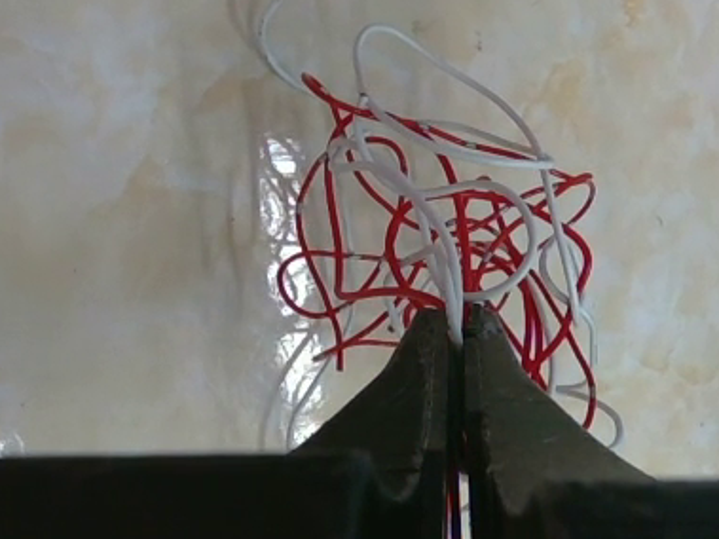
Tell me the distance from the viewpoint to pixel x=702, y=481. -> Approx. 1.3 inches
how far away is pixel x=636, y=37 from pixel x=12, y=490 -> Approx. 10.7 inches
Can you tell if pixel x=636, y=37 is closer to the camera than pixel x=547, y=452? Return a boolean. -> False
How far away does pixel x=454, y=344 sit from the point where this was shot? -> Approx. 4.8 inches
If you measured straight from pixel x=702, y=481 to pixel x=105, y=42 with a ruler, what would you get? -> Approx. 7.0 inches
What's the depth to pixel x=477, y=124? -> Approx. 9.2 inches
